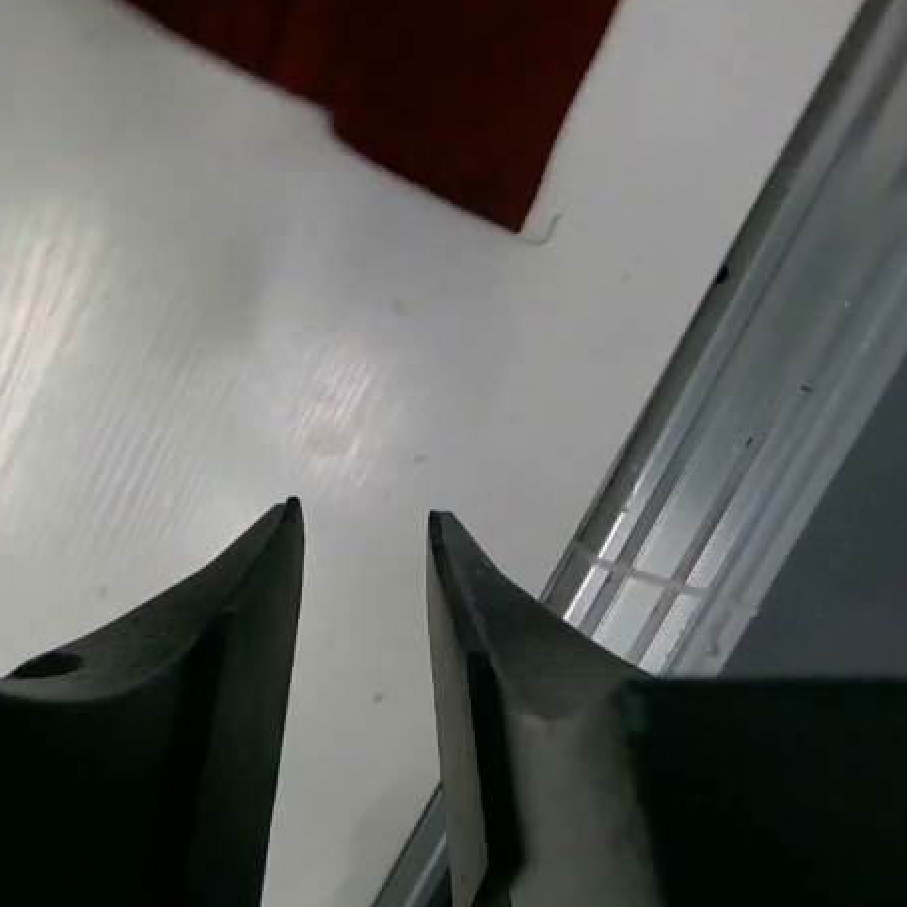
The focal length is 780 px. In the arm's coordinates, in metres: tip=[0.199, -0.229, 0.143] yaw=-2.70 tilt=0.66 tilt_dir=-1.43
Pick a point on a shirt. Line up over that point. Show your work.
Shirt: at (418, 50)
Where the gripper would land: (297, 386)
Gap right in the image ≈ 0.041 m
Gap up in the image ≈ 0.111 m
Image right, in the arm's axes = (cos(yaw), sin(yaw)) = (cos(-2.70), sin(-2.70)) = (-0.904, -0.427)
Image up, in the arm's axes = (-sin(yaw), cos(yaw)) = (0.427, -0.904)
Move = gap right × image right + gap up × image up = 0.041 × (-0.904, -0.427) + 0.111 × (0.427, -0.904) = (0.010, -0.118) m
Target = tip + move = (0.199, -0.229) + (0.010, -0.118) = (0.209, -0.347) m
Distance to move = √(0.010² + (-0.118)²) = 0.118 m
Lined up already (within 0.02 m)? 0.118 ≥ 0.02, so no
